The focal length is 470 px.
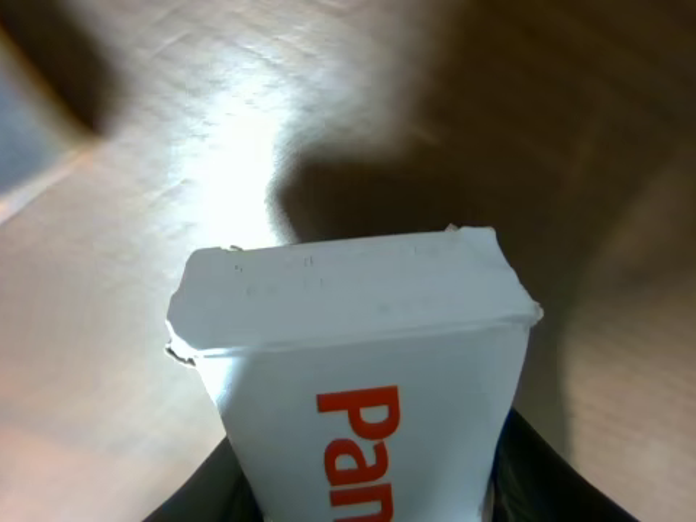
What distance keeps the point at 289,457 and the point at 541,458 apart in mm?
35

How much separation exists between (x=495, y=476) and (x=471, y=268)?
0.030 meters

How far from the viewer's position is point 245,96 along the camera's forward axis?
0.082 metres

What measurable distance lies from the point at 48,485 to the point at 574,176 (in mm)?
213

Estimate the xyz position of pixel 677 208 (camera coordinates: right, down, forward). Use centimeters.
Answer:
(5.8, -0.9, 7.9)

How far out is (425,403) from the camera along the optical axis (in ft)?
0.203

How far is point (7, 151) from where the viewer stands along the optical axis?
79mm

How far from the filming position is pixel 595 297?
0.093 metres

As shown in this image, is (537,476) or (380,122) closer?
(537,476)

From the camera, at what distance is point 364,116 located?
80 mm

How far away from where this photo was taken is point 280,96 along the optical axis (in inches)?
3.18

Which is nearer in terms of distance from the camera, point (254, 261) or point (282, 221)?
point (254, 261)

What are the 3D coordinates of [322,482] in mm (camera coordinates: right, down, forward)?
(-4, 32, 68)

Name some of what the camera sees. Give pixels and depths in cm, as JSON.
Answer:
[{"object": "white box", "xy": [357, 348], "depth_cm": 5.7}]

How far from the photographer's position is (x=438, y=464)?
68mm

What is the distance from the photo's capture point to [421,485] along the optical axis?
0.229 feet

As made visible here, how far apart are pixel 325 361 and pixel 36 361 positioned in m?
0.119

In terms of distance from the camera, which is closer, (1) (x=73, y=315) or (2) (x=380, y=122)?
(2) (x=380, y=122)
